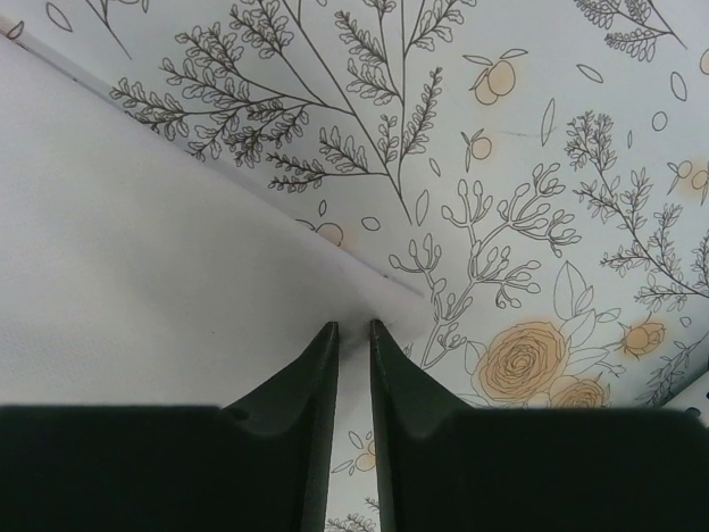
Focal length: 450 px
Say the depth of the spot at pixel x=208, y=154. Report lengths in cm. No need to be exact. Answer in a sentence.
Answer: The camera is separated from the spot at pixel x=208, y=154 by 12 centimeters.
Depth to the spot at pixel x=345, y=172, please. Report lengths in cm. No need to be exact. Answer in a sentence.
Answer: From the lens, the spot at pixel x=345, y=172 is about 13 centimeters away.
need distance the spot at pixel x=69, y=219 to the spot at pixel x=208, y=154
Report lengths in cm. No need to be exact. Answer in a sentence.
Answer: The segment joining the spot at pixel x=69, y=219 and the spot at pixel x=208, y=154 has a length of 4 centimeters.
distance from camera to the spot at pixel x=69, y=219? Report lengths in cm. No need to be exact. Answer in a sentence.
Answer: The spot at pixel x=69, y=219 has a depth from the camera of 12 centimeters.
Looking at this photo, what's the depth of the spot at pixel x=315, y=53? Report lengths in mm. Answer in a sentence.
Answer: The spot at pixel x=315, y=53 appears at a camera distance of 119 millimeters.
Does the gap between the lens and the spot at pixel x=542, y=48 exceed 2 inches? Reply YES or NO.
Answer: YES
